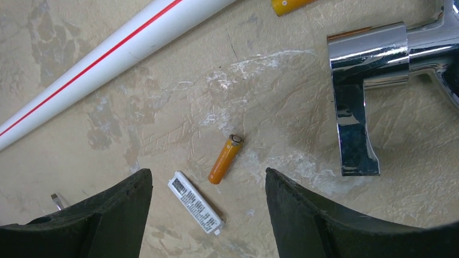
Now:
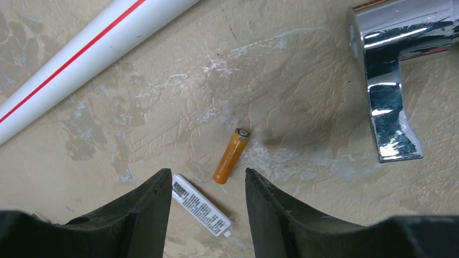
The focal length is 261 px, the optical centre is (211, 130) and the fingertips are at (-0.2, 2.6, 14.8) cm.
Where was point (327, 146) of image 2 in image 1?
[310, 159]
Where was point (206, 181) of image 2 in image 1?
[203, 180]
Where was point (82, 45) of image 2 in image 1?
[107, 49]
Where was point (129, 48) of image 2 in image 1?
[145, 55]
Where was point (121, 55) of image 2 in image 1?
[138, 60]
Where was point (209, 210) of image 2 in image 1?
[203, 208]
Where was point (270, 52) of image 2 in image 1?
[264, 69]
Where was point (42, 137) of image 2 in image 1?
[69, 125]
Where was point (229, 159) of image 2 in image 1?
[222, 162]
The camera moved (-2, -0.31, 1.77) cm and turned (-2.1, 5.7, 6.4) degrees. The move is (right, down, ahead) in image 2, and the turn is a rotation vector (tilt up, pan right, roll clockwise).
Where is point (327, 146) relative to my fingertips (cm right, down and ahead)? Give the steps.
Match in image 1: (310, 159)
Lens distortion: small
Without the rotation = (310, 159) rotated by (2.1, -5.7, -6.4) degrees = (283, 139)
Shift in x = 283 - 327 = -44 px
Pixels from centre = 283 - 211 = 72 px
Depth = (focal length × move right - pixels from centre × move ahead) / shift = (261 × (-2) - 72 × 1.77) / (-44) = (-522 - 127.44) / (-44) = -649.44 / (-44) = 14.8 cm
Right of the camera = (x - centre x) × depth / focal length = (327 - 211) × 14.8 / 261 = 6.6 cm
Down from the camera = (y - centre y) × depth / focal length = (146 - 130) × 14.8 / 261 = 0.9 cm
Offset = (right, down, depth) - fingertips = (6.6, 0.9, 14.8) - (-0.2, 2.6, 14.8) = (6.8, -1.7, 0.0) cm
Is that point where the fingertips would close? no
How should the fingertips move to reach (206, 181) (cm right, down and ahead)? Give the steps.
Match in image 1: (203, 180)
Lens distortion: small
Without the rotation = (203, 180) rotated by (2.1, -5.7, -6.4) degrees = (182, 173)
Shift in x = 182 - 206 = -24 px
Pixels from centre = 182 - 211 = -29 px
Depth = (focal length × move right - pixels from centre × move ahead) / shift = (261 × (-2) - (-29) × 1.77) / (-24) = (-522 - (-51.33)) / (-24) = -470.67 / (-24) = 19.6 cm
Right of the camera = (x - centre x) × depth / focal length = (206 - 211) × 19.6 / 261 = -0.4 cm
Down from the camera = (y - centre y) × depth / focal length = (181 - 130) × 19.6 / 261 = 3.8 cm
Offset = (right, down, depth) - fingertips = (-0.4, 3.8, 19.6) - (-0.2, 2.6, 14.8) = (-0.2, 1.2, 4.8) cm
Is that point where the fingertips would close? no
